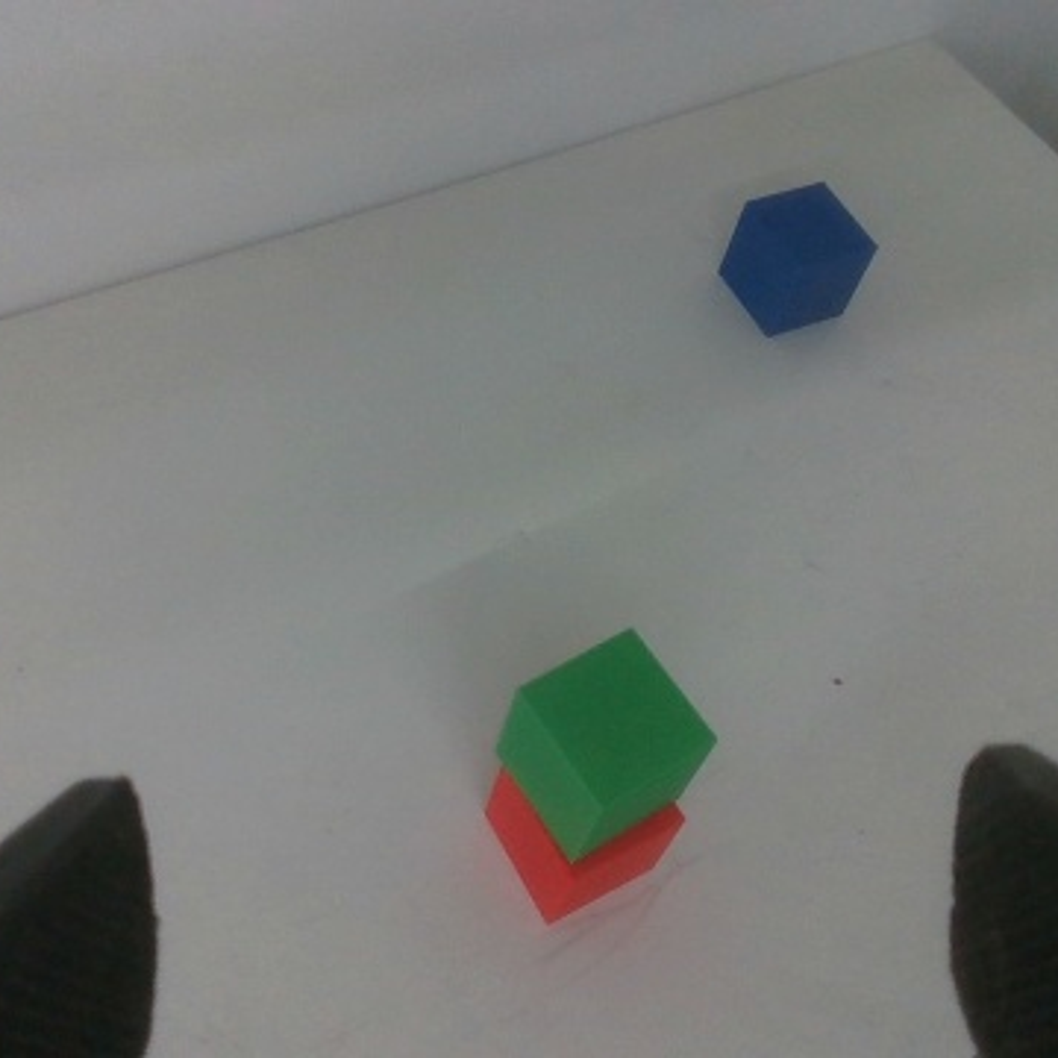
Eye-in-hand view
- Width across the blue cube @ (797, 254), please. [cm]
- It measures about 7.0 cm.
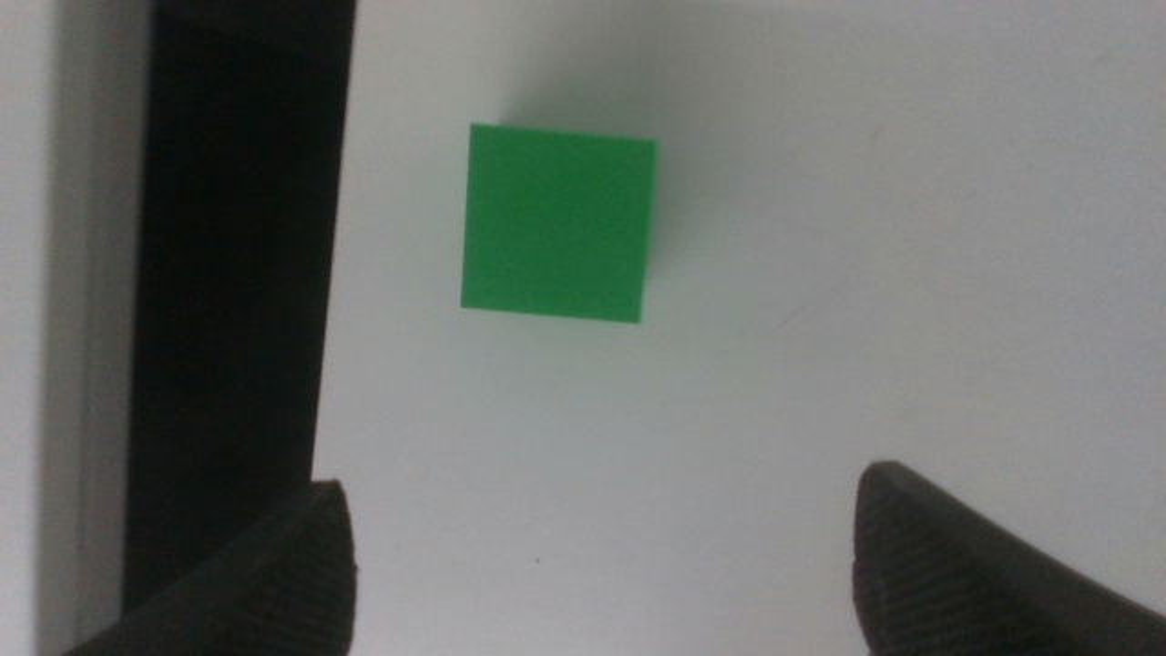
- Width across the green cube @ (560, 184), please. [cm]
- It measures about 4.5 cm.
